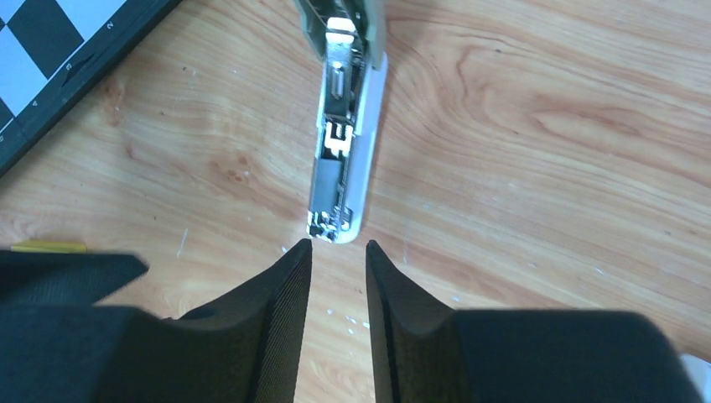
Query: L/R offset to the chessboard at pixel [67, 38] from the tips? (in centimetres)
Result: Left: 14.7 cm.
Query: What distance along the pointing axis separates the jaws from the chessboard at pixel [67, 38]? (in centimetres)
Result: Approx. 10.8 cm.
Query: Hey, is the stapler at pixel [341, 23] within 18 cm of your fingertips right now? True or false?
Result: True.
